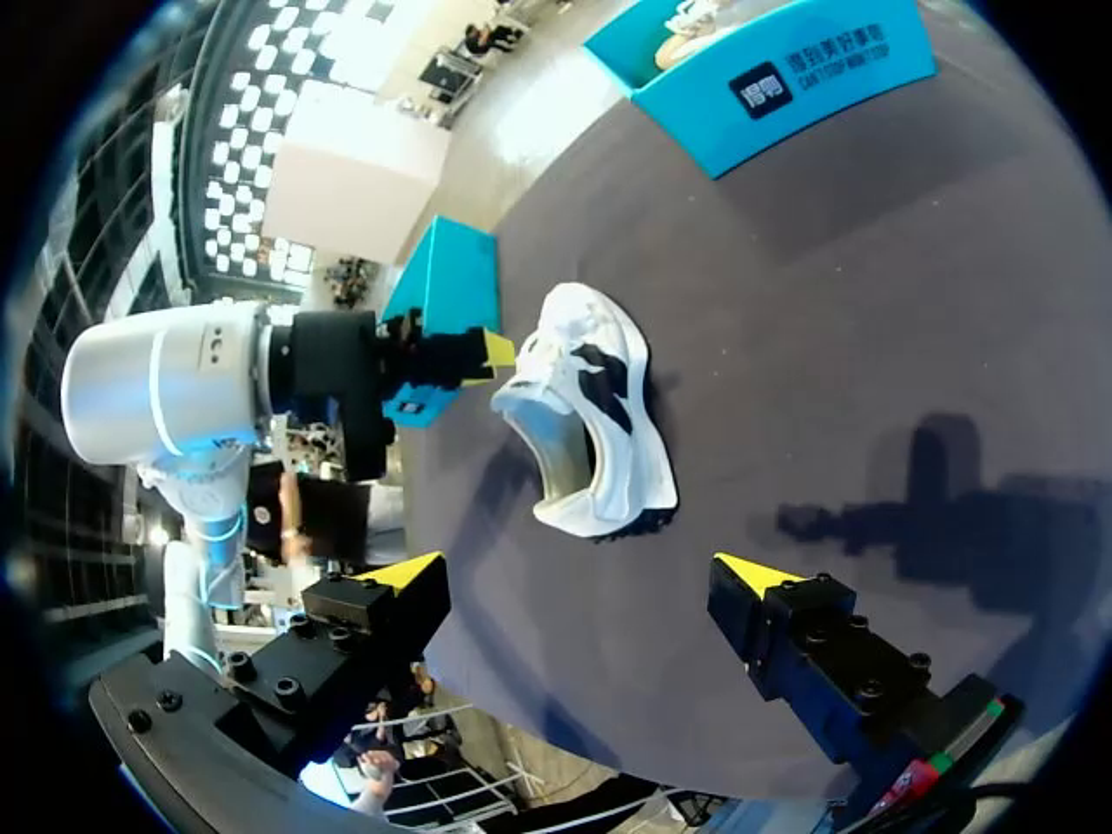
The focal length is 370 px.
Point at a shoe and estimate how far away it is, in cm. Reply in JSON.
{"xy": [574, 400], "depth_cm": 29.8}
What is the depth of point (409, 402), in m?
0.685
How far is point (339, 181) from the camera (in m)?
3.680
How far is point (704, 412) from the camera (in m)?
0.314
